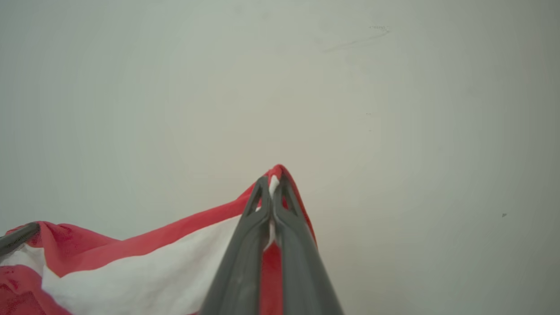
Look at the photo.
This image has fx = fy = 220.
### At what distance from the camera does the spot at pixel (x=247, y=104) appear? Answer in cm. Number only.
45.6

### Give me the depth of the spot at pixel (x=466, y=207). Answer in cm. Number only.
32.3

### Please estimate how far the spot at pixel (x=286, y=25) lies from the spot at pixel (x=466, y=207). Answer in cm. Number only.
43.1

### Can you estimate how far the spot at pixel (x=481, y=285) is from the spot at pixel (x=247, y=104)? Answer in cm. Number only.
52.5

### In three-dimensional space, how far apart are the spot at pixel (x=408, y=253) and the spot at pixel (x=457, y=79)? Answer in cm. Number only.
29.1

